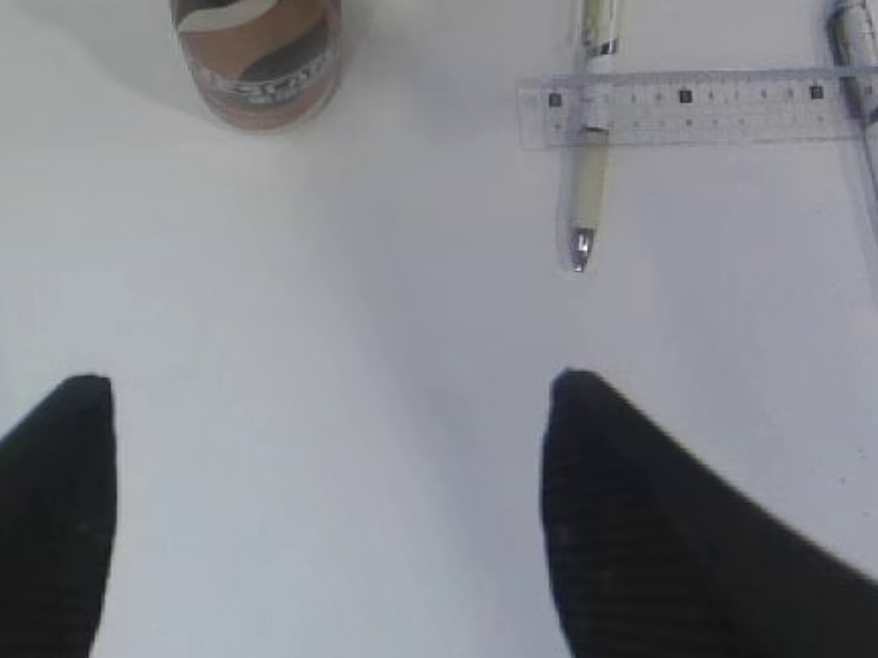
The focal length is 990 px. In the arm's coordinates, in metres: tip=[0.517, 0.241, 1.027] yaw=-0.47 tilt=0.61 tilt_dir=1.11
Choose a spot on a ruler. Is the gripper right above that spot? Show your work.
Ruler: at (782, 103)
Spot straight below the gripper: (321, 438)
Gap right in the picture ≈ 0.179 m
Gap up in the picture ≈ 0.129 m
Picture right, in the arm's axes = (cos(yaw), sin(yaw)) = (cos(-0.47), sin(-0.47)) = (0.892, -0.453)
Picture up, in the arm's axes = (-sin(yaw), cos(yaw)) = (0.453, 0.892)
Move = gap right · picture right + gap up · picture up = 0.179 · (0.892, -0.453) + 0.129 · (0.453, 0.892) = (0.218, 0.034) m
Goal = tip + move = (0.517, 0.241) + (0.218, 0.034) = (0.735, 0.275) m
Distance to move = √(0.218² + 0.034²) = 0.221 m
Lined up (within 0.02 m)? 0.221 ≥ 0.02, so no
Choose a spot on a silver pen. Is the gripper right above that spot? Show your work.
Silver pen: at (854, 35)
Spot straight below the gripper: (321, 438)
Gap right in the picture ≈ 0.208 m
Gap up in the picture ≈ 0.156 m
Picture right, in the arm's axes = (cos(yaw), sin(yaw)) = (cos(-0.47), sin(-0.47)) = (0.892, -0.453)
Picture up, in the arm's axes = (-sin(yaw), cos(yaw)) = (0.453, 0.892)
Move = gap right · picture right + gap up · picture up = 0.208 · (0.892, -0.453) + 0.156 · (0.453, 0.892) = (0.256, 0.045) m
Goal = tip + move = (0.517, 0.241) + (0.256, 0.045) = (0.773, 0.286) m
Distance to move = √(0.256² + 0.045²) = 0.260 m
Lined up (within 0.02 m)? 0.260 ≥ 0.02, so no
